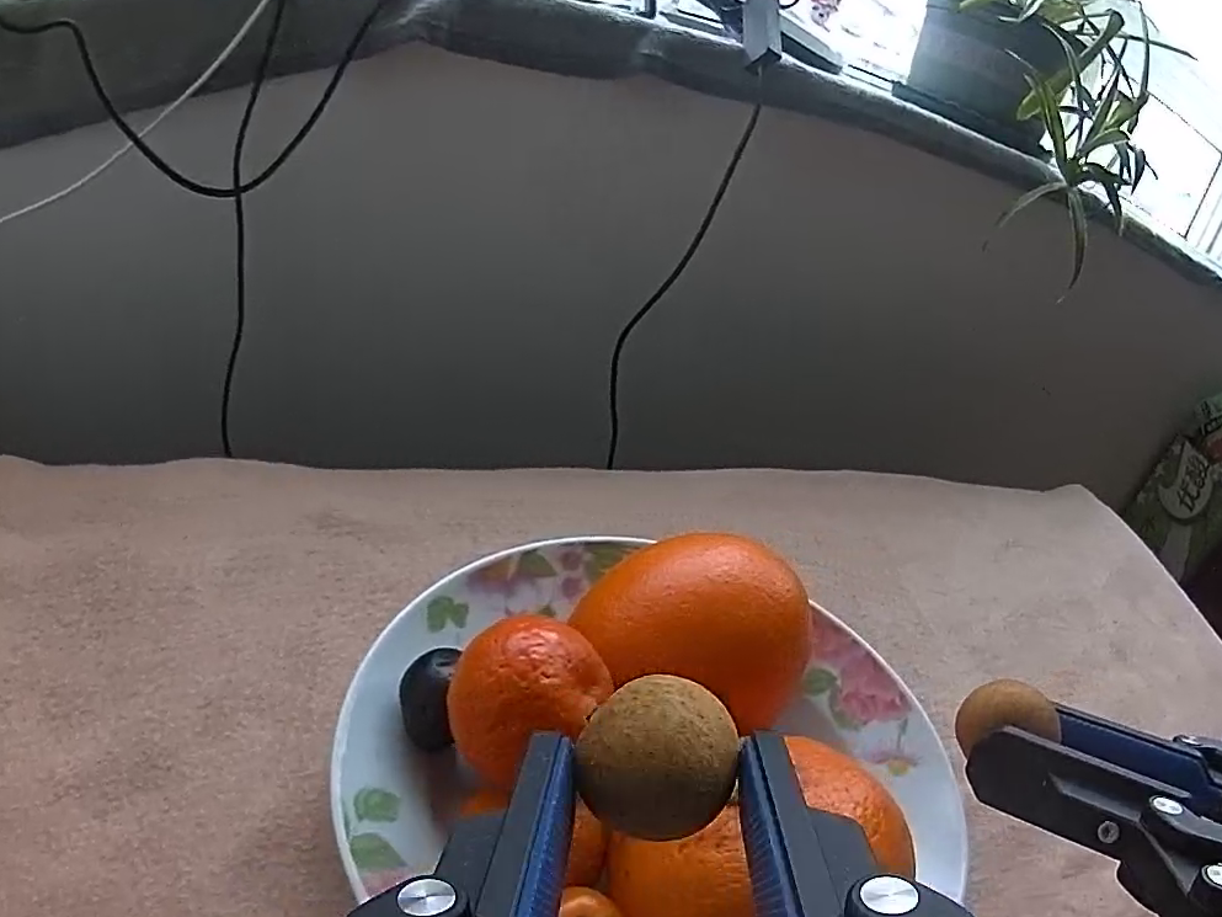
**Question:** If the small brown round fruit at <658, 757> stays put, does the floral plate at <901, 714> need a nudge closer to the camera or farther from the camera to meet it?
**Answer:** closer

**Question:** Is the small brown round fruit at <658, 757> positioned on the right or on the left of the dark plum, as seen in the image?
**Answer:** right

**Question:** What 3D move in camera directions (left/right, up/down, forward/back) takes the dark plum at <425, 696> to the position of the floral plate at <901, 714>? (in millimetres) Roughly is fine.
**Answer:** right: 140 mm / down: 16 mm / forward: 50 mm

